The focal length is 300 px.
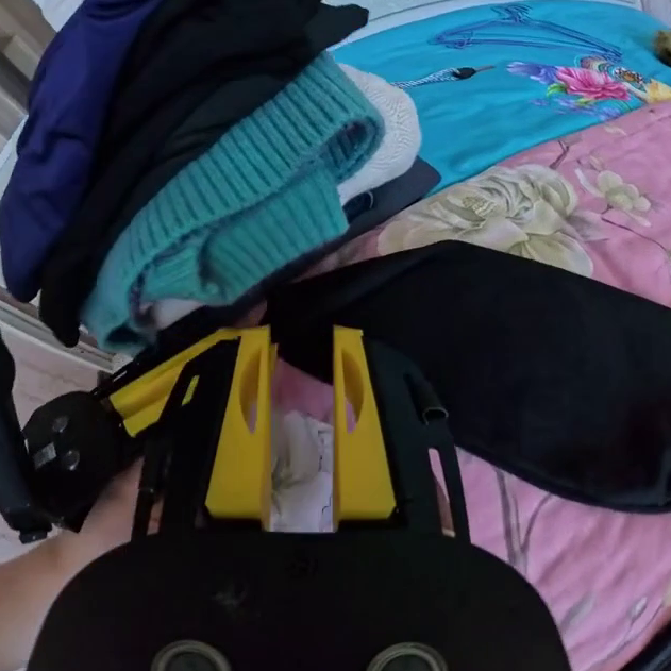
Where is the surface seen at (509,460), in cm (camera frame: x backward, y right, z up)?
(-12.7, 8.6, -6.1)

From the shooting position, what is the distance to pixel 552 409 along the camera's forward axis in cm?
12.8

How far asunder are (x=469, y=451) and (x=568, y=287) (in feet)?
0.359

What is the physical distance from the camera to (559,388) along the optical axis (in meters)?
0.130

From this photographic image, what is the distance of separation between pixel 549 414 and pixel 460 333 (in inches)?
2.53

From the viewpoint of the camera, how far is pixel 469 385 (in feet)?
0.487

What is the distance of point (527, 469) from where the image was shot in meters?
0.122

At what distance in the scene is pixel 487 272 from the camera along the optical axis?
0.168 metres

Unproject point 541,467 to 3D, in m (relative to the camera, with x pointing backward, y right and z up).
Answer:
(-0.119, 0.101, -0.063)

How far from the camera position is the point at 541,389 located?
0.133 meters

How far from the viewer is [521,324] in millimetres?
149

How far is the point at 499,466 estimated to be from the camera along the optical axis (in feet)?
0.424

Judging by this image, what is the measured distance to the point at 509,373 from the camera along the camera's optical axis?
143 mm

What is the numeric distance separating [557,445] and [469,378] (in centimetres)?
5.8

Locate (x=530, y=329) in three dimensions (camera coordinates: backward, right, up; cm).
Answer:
(-14.7, 10.7, 0.3)

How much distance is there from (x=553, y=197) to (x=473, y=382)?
5.94 inches
